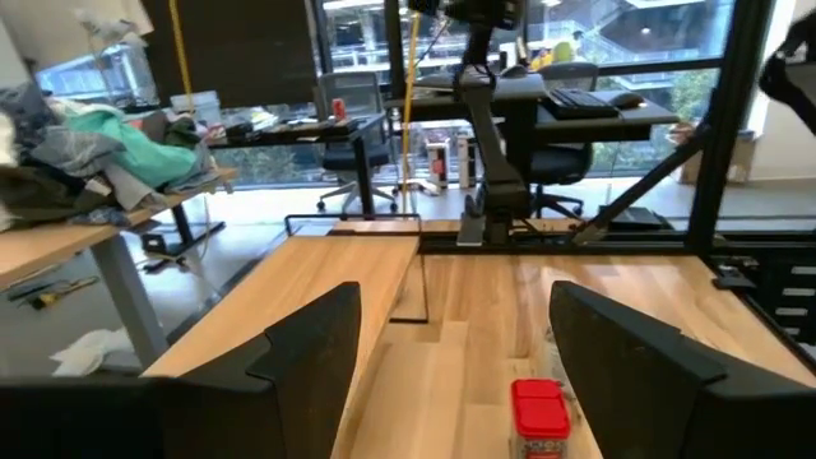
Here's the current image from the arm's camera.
how much do i slide the jaws over and up or down so they're lined up on the red square box at (538,416)
(in cm)
Answer: 10.3 centimetres right and 22.1 centimetres down to line up with the red square box at (538,416).
What's the forward offset of the red square box at (538,416) from the fingertips along the tool axis (cm)?
Answer: About 19.2 centimetres, forward only.
